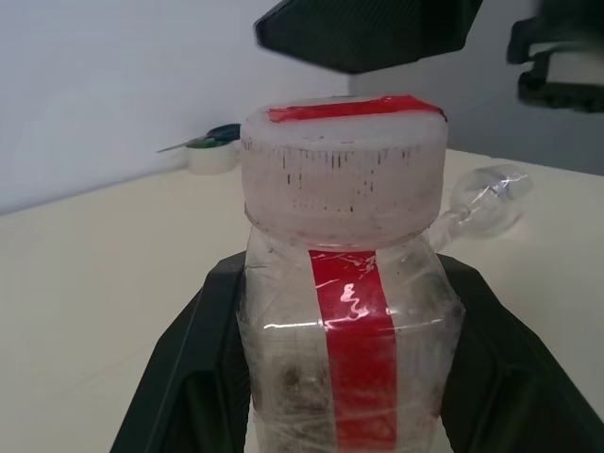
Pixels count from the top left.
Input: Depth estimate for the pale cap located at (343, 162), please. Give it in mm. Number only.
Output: 58
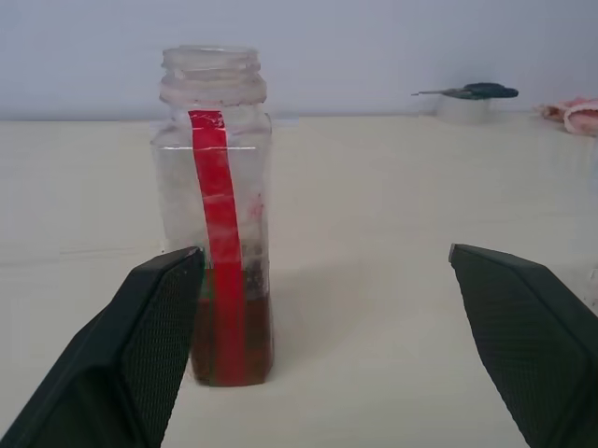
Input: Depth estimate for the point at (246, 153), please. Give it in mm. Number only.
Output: 135
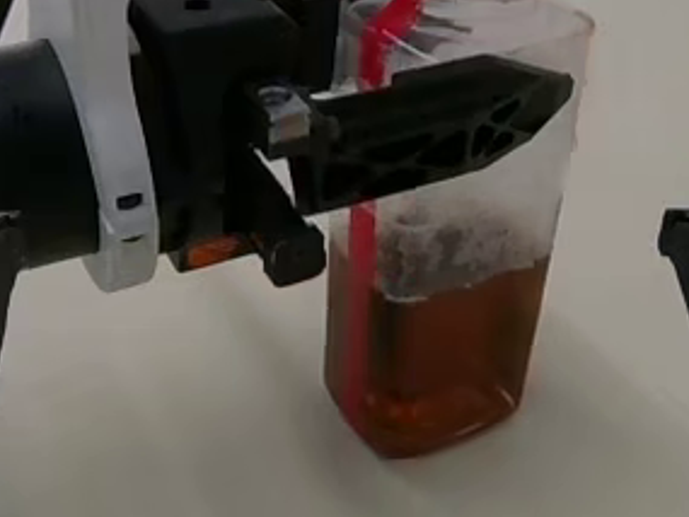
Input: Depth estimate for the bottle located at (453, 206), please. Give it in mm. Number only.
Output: 230
